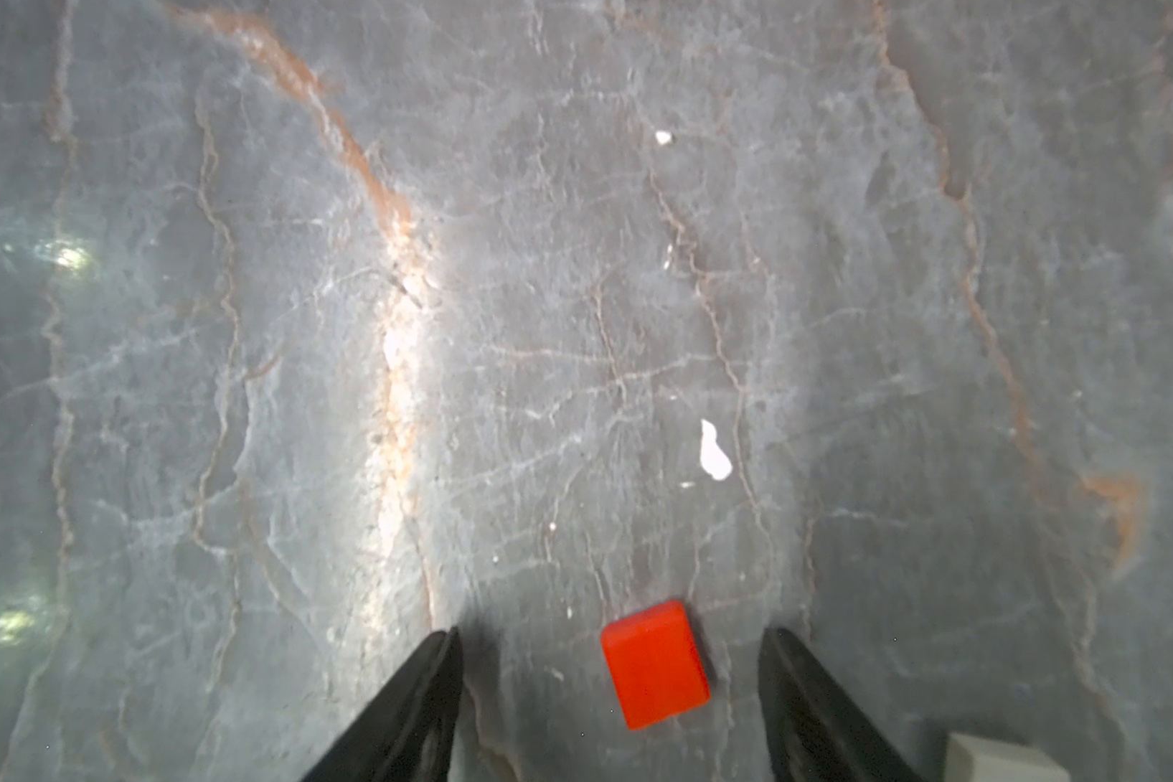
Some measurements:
<question>What is the Euclidean distance between the small red cover at (655, 666) and the white block at (1009, 770), in cm? Answer in JSON.</question>
<answer>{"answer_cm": 6.7}</answer>
<question>Say the depth of the small red cover at (655, 666). Give it in cm. Answer in JSON.</question>
<answer>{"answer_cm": 9.0}</answer>
<question>Judging by the image, how wide do you think the small red cover at (655, 666) is, in cm? Answer in JSON.</question>
<answer>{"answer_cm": 1.8}</answer>
